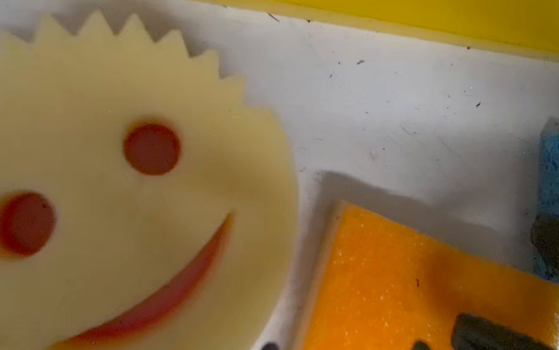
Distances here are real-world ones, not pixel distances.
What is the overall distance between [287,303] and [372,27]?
0.115 metres

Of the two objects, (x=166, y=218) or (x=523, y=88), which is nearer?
(x=166, y=218)

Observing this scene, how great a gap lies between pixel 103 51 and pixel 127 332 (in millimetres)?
70

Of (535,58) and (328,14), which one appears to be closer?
(328,14)

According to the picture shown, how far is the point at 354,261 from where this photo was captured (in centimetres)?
16.6

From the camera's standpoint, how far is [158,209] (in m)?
0.127

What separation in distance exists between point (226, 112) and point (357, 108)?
0.236 feet

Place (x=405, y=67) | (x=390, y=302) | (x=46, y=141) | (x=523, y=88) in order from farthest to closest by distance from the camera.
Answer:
(x=523, y=88), (x=405, y=67), (x=390, y=302), (x=46, y=141)

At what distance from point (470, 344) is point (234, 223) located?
0.294ft

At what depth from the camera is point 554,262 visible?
0.597 feet

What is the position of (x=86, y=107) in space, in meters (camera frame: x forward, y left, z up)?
(0.123, 0.051, 0.018)

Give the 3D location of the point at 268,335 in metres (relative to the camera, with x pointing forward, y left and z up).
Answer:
(0.176, 0.002, -0.056)

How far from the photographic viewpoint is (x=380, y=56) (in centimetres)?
18.8

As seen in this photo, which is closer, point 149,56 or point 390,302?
point 149,56

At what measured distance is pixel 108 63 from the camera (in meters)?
0.124

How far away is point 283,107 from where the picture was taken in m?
0.175

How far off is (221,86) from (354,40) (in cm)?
7.8

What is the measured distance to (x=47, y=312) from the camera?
0.120 m

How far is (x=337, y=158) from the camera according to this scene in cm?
18.2

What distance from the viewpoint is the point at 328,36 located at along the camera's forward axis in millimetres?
181

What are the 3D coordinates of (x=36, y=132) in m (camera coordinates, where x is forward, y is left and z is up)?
(0.119, 0.061, 0.011)

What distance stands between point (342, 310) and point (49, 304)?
0.305 ft

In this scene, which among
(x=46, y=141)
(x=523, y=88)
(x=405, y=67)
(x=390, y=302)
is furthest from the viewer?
(x=523, y=88)
